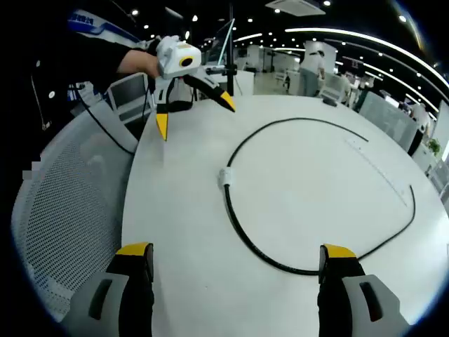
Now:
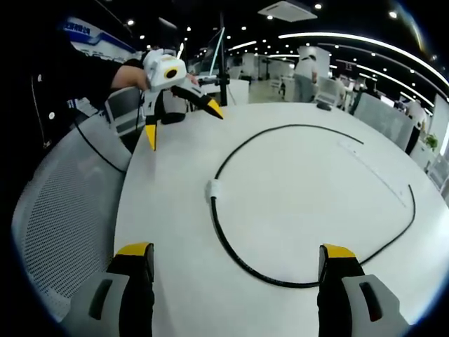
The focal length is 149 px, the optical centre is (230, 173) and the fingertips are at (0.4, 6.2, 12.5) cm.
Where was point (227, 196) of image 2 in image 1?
[239, 184]
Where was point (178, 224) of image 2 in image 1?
[191, 211]
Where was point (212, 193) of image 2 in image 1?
[225, 180]
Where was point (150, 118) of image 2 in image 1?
[161, 106]
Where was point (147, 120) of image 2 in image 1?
[158, 108]
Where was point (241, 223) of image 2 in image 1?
[254, 210]
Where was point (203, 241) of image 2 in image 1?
[215, 229]
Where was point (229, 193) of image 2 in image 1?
[241, 181]
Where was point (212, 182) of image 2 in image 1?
[225, 170]
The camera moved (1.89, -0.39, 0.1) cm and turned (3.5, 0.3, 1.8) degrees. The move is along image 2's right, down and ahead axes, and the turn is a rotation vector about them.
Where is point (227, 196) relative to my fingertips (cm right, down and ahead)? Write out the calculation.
In image 1: (239, 184)
Lens distortion: small
Corrected for the turn = (239, 184) rotated by (-3.5, -0.3, -1.8) degrees = (239, 193)
Disparity in x = 239 - 227 = 12 px
Pixels from centre = 239 - 230 = 9 px
Depth = (focal length * move right - pixels from centre * move ahead) / disparity = (149 * 1.89 - 9 * 0.1) / 12 = (281.61 - 0.9) / 12 = 280.71 / 12 = 23.4 cm
Right of the camera = (x - centre x) * depth / focal length = (227 - 230) * 23.4 / 149 = -0.5 cm
Down from the camera = (y - centre y) * depth / focal length = (196 - 173) * 23.4 / 149 = 3.6 cm
From the fingertips = (right, down, depth) - fingertips = (-0.5, 3.6, 23.4) - (0.4, 6.2, 12.5) = (-0.9, -2.6, 10.9) cm
Between the fingers? no
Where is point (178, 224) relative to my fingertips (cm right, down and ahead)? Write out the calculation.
In image 1: (191, 211)
Lens distortion: too large to triangulate
Depth: about 18.9 cm
Right of the camera: about -7.2 cm
Down from the camera: about 7.0 cm
From the fingertips = (right, down, depth) - fingertips = (-7.2, 7.0, 18.9) - (0.4, 6.2, 12.5) = (-7.6, 0.8, 6.4) cm
Between the fingers? no
